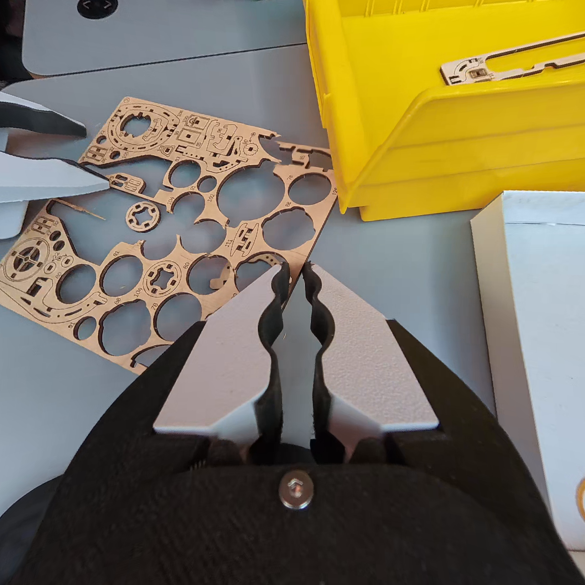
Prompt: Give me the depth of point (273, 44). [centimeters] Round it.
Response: 24 centimeters

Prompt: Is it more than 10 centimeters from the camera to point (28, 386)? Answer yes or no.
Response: Yes

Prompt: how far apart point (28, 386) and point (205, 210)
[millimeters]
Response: 145 millimeters

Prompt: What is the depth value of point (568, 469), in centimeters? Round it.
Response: 15 centimeters

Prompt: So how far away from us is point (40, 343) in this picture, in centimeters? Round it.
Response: 18 centimeters

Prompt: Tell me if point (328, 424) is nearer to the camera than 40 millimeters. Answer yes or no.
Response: No

